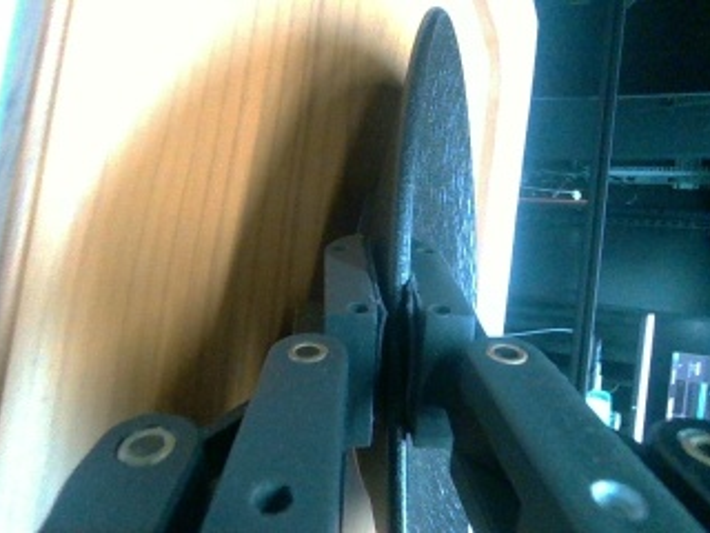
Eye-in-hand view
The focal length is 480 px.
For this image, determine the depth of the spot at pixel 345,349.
73mm
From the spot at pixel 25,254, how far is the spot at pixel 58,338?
15mm
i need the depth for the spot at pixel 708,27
1175mm
